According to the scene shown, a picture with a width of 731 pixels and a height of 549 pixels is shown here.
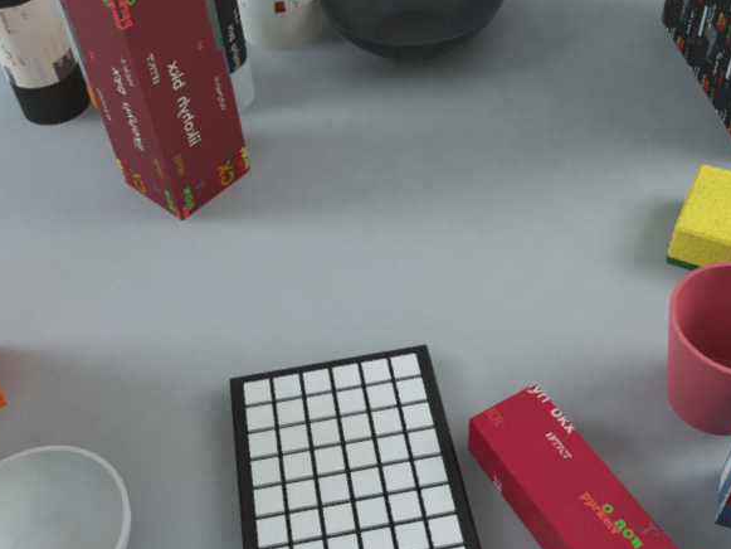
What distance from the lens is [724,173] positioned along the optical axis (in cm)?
63.8

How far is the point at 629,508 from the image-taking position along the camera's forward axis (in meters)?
0.476

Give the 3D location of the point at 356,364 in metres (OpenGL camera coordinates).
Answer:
(-0.006, -0.058, -0.573)

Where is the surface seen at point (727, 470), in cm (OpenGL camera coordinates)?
(20.5, -11.1, -50.5)

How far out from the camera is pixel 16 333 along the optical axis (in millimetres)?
631

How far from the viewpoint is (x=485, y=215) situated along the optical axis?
677 mm

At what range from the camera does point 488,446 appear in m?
0.509

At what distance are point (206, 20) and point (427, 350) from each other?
27.0 cm

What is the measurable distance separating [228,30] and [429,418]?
36.7 cm

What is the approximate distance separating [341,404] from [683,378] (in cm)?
20.3

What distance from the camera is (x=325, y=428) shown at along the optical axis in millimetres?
543

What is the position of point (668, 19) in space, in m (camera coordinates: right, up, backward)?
(0.274, 0.231, -0.811)

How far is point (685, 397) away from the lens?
0.529 metres

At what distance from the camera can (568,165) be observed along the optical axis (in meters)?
0.708

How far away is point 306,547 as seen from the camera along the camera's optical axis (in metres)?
0.494
